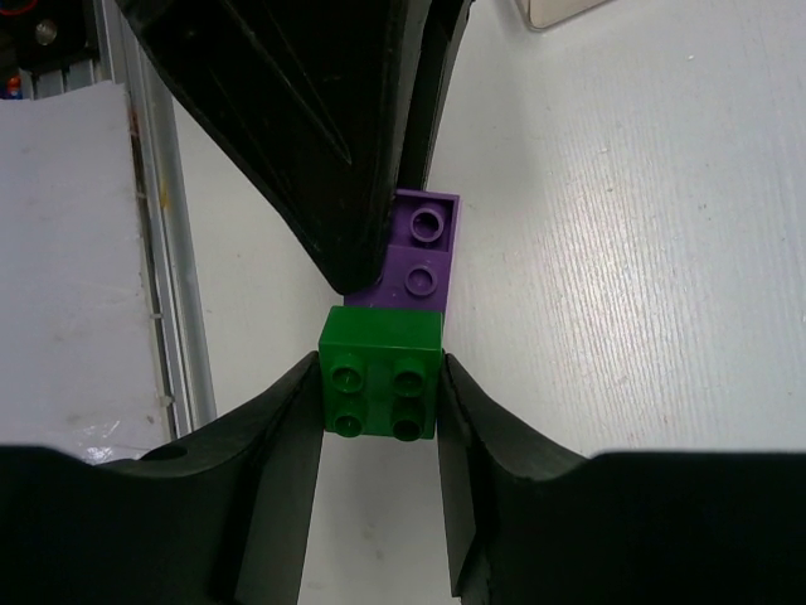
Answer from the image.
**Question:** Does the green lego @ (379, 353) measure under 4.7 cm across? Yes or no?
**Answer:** yes

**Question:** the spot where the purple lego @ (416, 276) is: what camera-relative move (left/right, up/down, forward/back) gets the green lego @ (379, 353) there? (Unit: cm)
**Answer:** right 1.0 cm, up 2.0 cm and forward 1.5 cm

